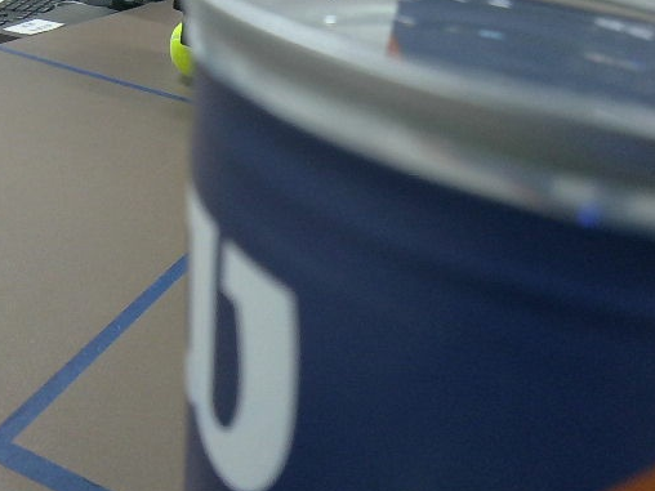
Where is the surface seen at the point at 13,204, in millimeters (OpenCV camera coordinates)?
(-212, -28, 394)

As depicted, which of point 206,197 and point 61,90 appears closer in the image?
point 206,197

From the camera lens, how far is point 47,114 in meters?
0.519

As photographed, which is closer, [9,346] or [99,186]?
[9,346]

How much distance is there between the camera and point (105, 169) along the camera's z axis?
1.484 feet

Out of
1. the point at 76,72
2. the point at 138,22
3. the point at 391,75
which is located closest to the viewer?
the point at 391,75

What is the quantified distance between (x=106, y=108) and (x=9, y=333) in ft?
1.012

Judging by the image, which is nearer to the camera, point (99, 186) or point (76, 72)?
point (99, 186)

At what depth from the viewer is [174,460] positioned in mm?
251

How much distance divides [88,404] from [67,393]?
0.039 feet

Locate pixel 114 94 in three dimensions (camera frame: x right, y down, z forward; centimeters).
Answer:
(-21.1, -14.9, 57.8)

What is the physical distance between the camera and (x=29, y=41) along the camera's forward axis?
0.674 m

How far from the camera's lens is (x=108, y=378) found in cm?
28.3

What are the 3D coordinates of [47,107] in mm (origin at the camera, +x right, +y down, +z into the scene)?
(-256, -126, 532)

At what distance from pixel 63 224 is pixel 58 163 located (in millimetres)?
91

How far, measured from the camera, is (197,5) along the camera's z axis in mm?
179

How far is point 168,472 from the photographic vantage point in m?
0.246

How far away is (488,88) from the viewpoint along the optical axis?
15.5 cm

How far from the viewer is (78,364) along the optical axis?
287 millimetres

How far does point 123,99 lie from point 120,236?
24.3cm

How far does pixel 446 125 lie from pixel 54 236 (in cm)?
30.0

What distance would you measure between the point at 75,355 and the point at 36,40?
0.535 m

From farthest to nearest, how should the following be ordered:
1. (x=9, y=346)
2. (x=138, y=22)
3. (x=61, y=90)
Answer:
1. (x=138, y=22)
2. (x=61, y=90)
3. (x=9, y=346)
